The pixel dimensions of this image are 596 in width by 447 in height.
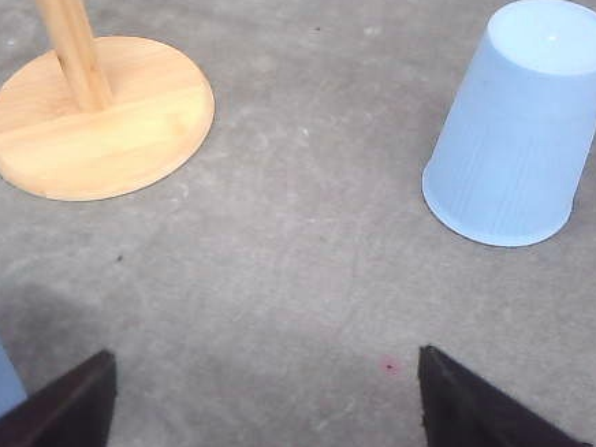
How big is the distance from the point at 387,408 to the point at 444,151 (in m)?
0.14

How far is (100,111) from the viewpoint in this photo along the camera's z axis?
0.40 meters

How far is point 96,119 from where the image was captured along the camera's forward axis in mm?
396

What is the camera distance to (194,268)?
342 millimetres

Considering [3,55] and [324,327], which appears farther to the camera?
[3,55]

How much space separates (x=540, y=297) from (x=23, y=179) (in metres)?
0.30

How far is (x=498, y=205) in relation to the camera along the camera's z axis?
1.086 ft

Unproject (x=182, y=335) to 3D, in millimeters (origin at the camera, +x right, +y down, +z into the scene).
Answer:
(-60, 58, 316)

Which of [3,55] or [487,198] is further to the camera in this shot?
[3,55]

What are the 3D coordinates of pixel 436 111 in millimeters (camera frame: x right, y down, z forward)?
(92, -75, 417)

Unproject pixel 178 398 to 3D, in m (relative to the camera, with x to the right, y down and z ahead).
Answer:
(-0.058, 0.084, 0.296)

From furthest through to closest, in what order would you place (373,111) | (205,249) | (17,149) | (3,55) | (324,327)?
1. (3,55)
2. (373,111)
3. (17,149)
4. (205,249)
5. (324,327)

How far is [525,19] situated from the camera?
0.961 feet

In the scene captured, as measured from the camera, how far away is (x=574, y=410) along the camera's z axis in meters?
0.29

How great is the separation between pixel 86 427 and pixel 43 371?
224 mm

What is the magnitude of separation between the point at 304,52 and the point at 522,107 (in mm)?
209

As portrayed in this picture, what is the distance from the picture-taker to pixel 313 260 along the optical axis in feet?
1.13

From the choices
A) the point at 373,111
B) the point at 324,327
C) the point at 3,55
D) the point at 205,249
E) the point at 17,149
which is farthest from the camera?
the point at 3,55

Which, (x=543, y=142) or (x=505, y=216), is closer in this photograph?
(x=543, y=142)

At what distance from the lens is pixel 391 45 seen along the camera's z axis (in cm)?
46.1

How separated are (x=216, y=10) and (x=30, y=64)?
15.1 centimetres

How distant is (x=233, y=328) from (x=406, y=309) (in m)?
0.09

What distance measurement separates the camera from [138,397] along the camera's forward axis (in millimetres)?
296
